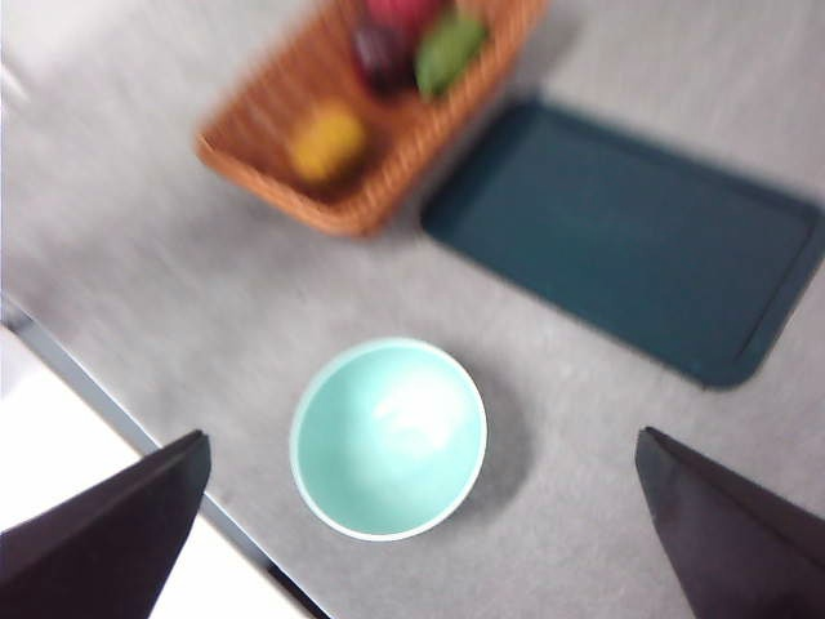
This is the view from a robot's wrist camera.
The forward distance from the fingertips along the tool axis to the dark tray @ (689, 258) is 29.4 cm.
Horizontally, the bowl @ (388, 441) is offset from the gripper to the left.
In the gripper's forward direction, the gap from the tips to the bowl @ (388, 441) measures 23.1 cm.
The side-to-side move that centers the gripper on the dark tray @ (689, 258) is 18.8 cm right.
